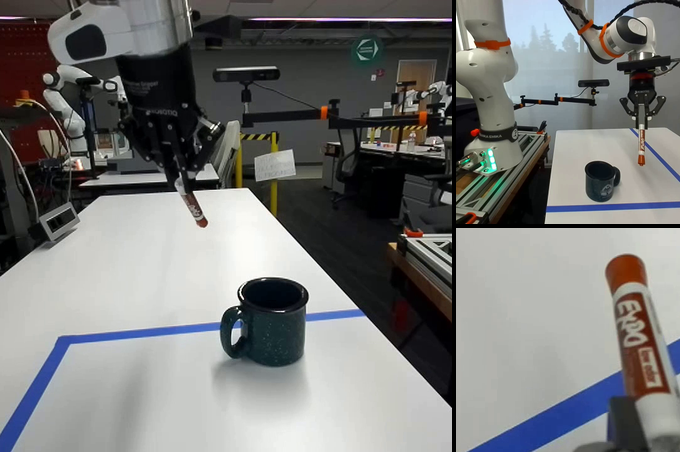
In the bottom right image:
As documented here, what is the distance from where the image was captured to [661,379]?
18.5 centimetres

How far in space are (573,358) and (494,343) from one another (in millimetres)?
67

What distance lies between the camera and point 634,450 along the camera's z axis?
130 mm

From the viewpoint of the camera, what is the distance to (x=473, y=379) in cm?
44.4

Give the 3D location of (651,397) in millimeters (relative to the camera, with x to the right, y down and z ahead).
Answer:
(27, 19, 178)

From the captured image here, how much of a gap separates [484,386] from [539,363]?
0.160 ft

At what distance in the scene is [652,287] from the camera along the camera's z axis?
0.44 m

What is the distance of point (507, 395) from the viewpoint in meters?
0.44

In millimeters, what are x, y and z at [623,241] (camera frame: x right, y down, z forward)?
(44, -79, 449)

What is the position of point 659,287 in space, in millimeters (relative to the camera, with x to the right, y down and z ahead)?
(72, -41, 438)

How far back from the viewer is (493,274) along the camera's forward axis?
459 millimetres

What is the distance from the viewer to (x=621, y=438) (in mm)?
139

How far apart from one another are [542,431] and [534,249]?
15.0cm

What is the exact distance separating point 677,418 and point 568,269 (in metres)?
0.29

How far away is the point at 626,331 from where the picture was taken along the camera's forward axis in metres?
0.21

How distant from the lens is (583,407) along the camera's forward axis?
1.404ft

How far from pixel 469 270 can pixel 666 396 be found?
12.42 inches

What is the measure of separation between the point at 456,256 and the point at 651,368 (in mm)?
312
